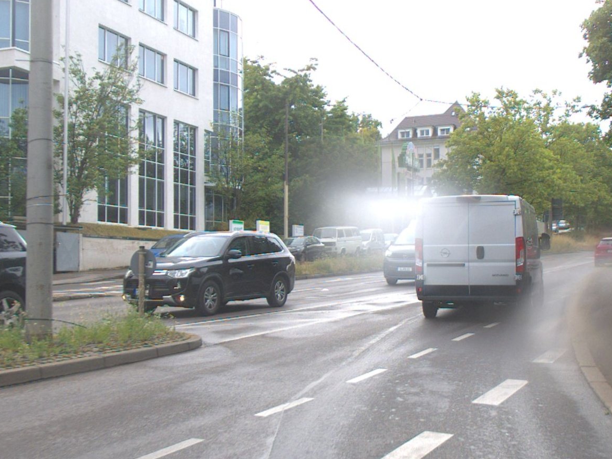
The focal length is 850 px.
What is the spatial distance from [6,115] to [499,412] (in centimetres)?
3522

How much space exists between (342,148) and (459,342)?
5225 centimetres

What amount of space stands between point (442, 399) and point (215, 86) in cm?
4682

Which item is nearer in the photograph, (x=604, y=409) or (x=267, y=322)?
(x=604, y=409)

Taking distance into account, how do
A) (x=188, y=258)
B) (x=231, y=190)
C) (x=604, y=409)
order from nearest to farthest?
(x=604, y=409) < (x=188, y=258) < (x=231, y=190)

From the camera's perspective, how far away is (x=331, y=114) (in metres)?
68.9

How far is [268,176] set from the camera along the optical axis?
53.7m

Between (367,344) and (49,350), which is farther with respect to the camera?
(367,344)

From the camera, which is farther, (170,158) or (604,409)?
(170,158)

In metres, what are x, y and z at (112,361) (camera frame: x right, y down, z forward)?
(-2.30, 1.49, 10.14)

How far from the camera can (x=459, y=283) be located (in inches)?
587

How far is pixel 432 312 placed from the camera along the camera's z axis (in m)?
15.6

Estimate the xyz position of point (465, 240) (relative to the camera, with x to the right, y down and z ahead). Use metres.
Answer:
(2.80, 0.19, 14.90)

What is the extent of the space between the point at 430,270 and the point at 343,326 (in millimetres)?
1874

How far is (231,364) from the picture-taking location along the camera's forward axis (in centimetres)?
1039

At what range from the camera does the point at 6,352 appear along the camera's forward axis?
9.48 metres

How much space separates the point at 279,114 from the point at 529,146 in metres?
19.2

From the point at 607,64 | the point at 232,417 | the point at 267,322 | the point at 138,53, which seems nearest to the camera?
the point at 232,417

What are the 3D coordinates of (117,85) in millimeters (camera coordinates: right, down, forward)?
(-8039, -5850, 36469)

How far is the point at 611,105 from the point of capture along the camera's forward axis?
2692 centimetres

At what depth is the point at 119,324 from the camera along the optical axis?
38.2 ft

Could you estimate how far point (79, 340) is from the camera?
10.6m

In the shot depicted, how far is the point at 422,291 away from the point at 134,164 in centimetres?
2388
